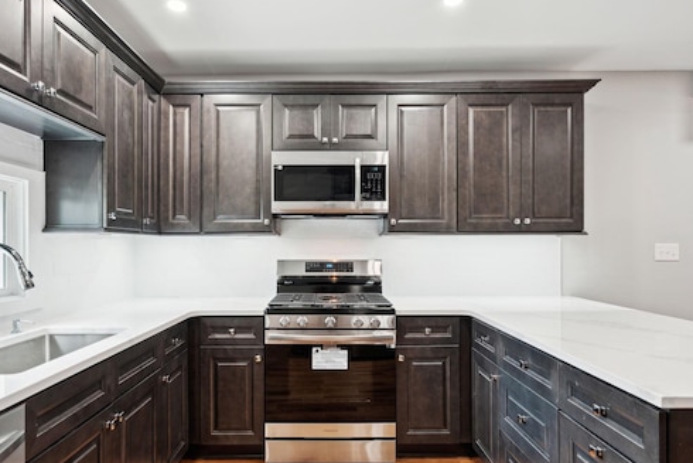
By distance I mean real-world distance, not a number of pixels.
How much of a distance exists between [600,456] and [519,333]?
2.15 feet

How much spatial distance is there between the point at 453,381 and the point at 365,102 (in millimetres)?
1834

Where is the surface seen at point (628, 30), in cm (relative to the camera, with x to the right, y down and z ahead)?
(165, -118, 285)

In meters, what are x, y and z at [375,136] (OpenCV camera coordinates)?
(0.19, -0.62, 3.08)

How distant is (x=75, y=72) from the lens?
78.1 inches

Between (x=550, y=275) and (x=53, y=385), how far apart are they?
3.13 metres

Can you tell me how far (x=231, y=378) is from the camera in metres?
2.71

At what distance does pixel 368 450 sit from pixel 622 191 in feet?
8.24

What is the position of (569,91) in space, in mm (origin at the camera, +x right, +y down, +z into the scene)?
(1428, -897, 3090)

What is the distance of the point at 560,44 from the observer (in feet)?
9.91

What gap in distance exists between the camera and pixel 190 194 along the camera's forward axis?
3.04 m

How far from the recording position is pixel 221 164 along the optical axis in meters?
3.06

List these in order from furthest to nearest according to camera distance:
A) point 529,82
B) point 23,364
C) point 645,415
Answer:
point 529,82
point 23,364
point 645,415

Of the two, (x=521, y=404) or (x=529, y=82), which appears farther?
(x=529, y=82)

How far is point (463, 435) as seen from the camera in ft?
9.08

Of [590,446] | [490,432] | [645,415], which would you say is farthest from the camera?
[490,432]

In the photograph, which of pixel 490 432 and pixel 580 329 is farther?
pixel 490 432

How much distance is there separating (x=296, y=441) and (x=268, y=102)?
6.94 ft

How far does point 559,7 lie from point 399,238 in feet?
5.43

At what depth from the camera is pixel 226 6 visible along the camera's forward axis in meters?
2.45

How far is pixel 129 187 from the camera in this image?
256 cm

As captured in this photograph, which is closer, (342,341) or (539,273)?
(342,341)

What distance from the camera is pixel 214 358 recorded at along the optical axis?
2.71m
